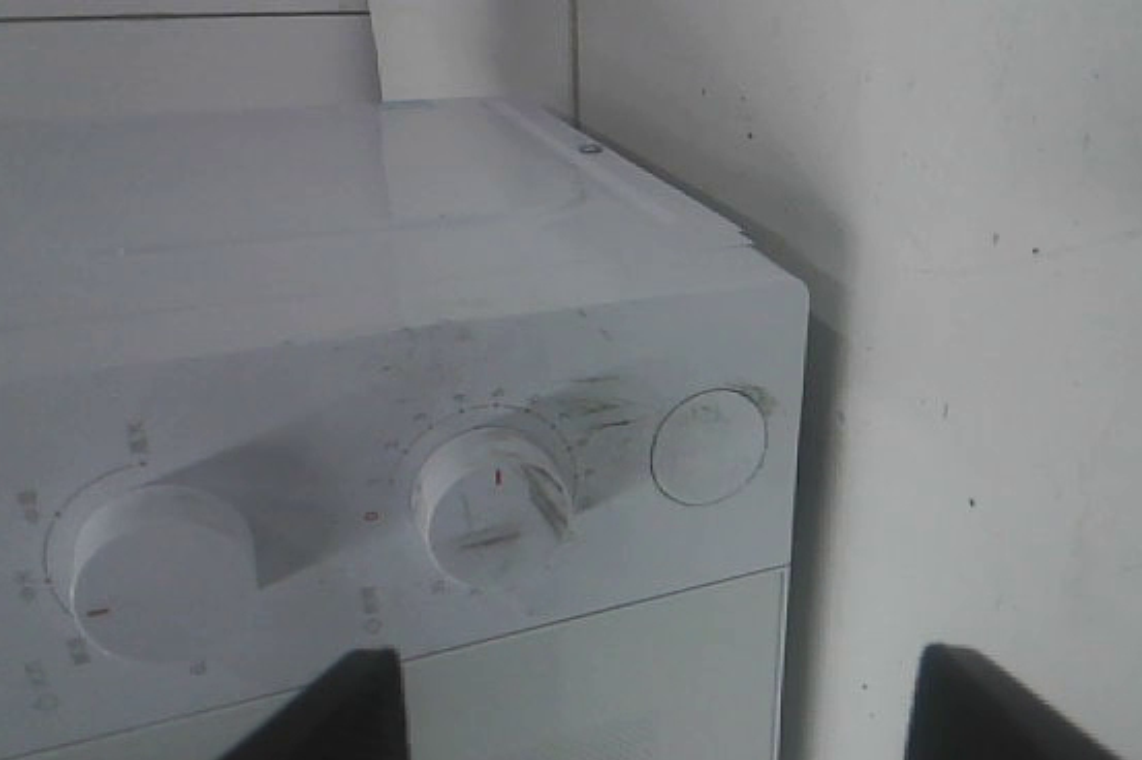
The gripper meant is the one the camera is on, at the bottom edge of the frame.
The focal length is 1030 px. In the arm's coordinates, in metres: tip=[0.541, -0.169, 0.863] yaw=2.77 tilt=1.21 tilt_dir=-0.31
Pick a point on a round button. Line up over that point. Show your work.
Round button: at (709, 447)
Going straight down, the gripper lands: right of the picture
Gap right in the picture: about -0.145 m
Gap up in the picture: about -0.037 m
Picture right, in the arm's axes = (cos(yaw), sin(yaw)) = (cos(2.77), sin(2.77)) = (-0.932, 0.363)
Picture up, in the arm's axes = (-sin(yaw), cos(yaw)) = (-0.363, -0.932)
Move = gap right * picture right + gap up * picture up = -0.145 * (-0.932, 0.363) + (-0.037) * (-0.363, -0.932) = (0.149, -0.018) m
New position = tip + move = (0.541, -0.169) + (0.149, -0.018) = (0.690, -0.187) m
Length of the move = sqrt(0.149^2 + (-0.018)^2) = 0.150 m
Already lined up (within 0.02 m)? 0.150 >= 0.02, so no
